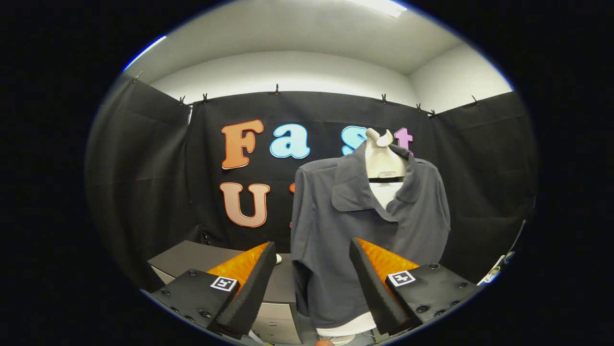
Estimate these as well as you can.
> Could you work out the distance between the pale mannequin seen at <382, 161> and the grey shirt seen at <364, 231>? Roughly is fine.
About 195 millimeters
> How far apart, point to point, are the point at <228, 150> and the point at <323, 198>? Roughly is fine.
About 878 millimeters
> The point at <228, 150>: how much farther than the grey shirt seen at <364, 231>? Roughly is fine.
About 622 millimeters
> What's the camera-distance offset of the point at <363, 126> beyond the pale mannequin seen at <382, 161>? Roughly is fine.
About 665 millimeters
> Say how far the point at <363, 126> is from the point at <327, 101>. Roughly is fine.
About 339 millimeters
> What is the true 3D distance from the point at <431, 138> to the point at <381, 191>? Roughly is fine.
About 1238 millimeters
